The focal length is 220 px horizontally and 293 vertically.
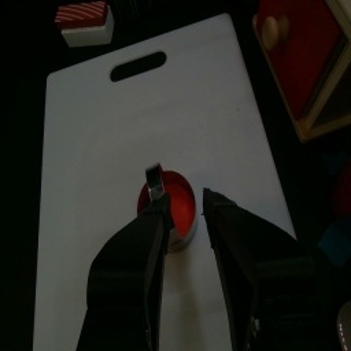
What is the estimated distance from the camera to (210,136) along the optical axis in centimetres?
20.7

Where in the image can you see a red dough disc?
(176, 217)

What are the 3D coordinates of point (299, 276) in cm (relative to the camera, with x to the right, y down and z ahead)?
(4.1, 2.5, 7.0)

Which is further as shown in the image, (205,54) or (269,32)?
(205,54)

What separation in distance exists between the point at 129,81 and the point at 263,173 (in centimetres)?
16.1

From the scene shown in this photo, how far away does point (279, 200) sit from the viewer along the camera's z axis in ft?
0.588

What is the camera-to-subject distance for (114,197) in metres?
0.204

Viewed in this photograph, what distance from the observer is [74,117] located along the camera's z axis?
0.790 feet

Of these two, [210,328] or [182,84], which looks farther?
[182,84]

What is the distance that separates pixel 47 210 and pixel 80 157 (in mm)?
51

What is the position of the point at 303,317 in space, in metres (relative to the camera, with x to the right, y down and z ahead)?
(0.040, 0.033, 0.066)

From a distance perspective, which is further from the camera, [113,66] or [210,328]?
[113,66]

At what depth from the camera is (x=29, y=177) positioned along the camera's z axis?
228 millimetres

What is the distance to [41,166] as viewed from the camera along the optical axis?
22.9 cm

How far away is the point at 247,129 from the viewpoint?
0.203 m

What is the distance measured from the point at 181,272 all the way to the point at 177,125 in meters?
0.105

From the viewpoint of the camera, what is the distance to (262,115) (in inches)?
8.07

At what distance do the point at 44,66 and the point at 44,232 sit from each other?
0.552 ft
